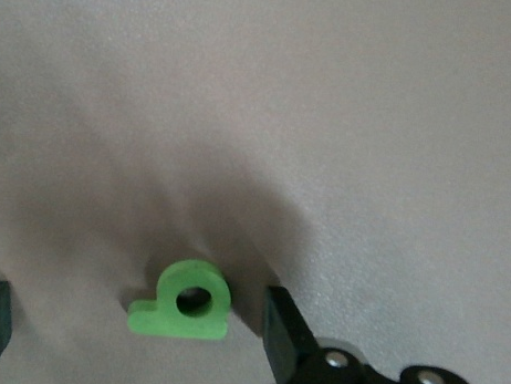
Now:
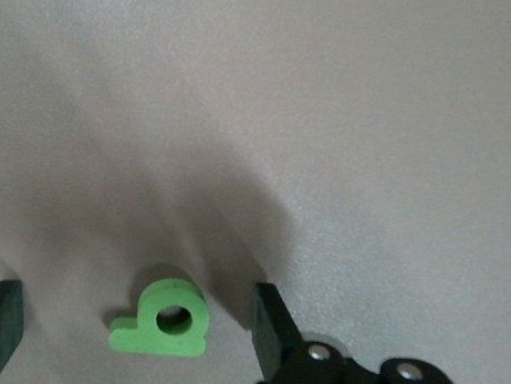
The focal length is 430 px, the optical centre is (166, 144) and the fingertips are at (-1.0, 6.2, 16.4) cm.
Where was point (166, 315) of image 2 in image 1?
[186, 296]
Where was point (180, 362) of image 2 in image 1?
[201, 345]
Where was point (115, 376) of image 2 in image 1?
[134, 360]
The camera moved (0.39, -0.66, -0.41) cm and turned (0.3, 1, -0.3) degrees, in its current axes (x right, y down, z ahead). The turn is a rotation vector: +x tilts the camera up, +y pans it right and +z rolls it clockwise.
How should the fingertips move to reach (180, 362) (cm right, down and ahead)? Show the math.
Match in image 1: (201, 345)
Lens distortion: small
Without the rotation = (201, 345) rotated by (-0.3, -1, 0.3) degrees = (192, 348)
Disparity in y = 348 − 362 = -14 px
Pixels from centre = 348 − 144 = 204 px
Depth = (focal length × move down − pixels from centre × move ahead) ÷ disparity = (430 × (-0.66) − 204 × (-0.41)) ÷ (-14) = (-283.8 − (-83.64)) ÷ (-14) = -200.16 ÷ (-14) = 14.3 cm
Right of the camera = (x − centre x) × depth ÷ focal length = (180 − 166) × 14.3 ÷ 430 = 0.5 cm
Down from the camera = (y − centre y) × depth ÷ focal length = (362 − 144) × 14.3 ÷ 430 = 7.2 cm
From the fingertips = (right, down, depth) − fingertips = (0.5, 7.2, 14.3) − (-1.0, 6.2, 16.4) = (1.5, 1.0, -2.1) cm
Between the fingers? yes
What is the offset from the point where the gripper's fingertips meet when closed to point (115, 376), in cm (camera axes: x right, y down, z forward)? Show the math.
Match in image 1: (134, 360)
Lens distortion: small
Without the rotation = (134, 360) rotated by (-0.3, -1, 0.3) degrees = (125, 363)
Disparity in y = 363 − 376 = -13 px
Pixels from centre = 363 − 144 = 219 px
Depth = (focal length × move down − pixels from centre × move ahead) ÷ disparity = (430 × (-0.66) − 219 × (-0.41)) ÷ (-13) = (-283.8 − (-89.79)) ÷ (-13) = -194.01 ÷ (-13) = 14.9 cm
Right of the camera = (x − centre x) × depth ÷ focal length = (115 − 166) × 14.9 ÷ 430 = -1.8 cm
Down from the camera = (y − centre y) × depth ÷ focal length = (376 − 144) × 14.9 ÷ 430 = 8.0 cm
From the fingertips = (right, down, depth) − fingertips = (-1.8, 8.0, 14.9) − (-1.0, 6.2, 16.4) = (-0.8, 1.8, -1.5) cm
Between the fingers? maybe
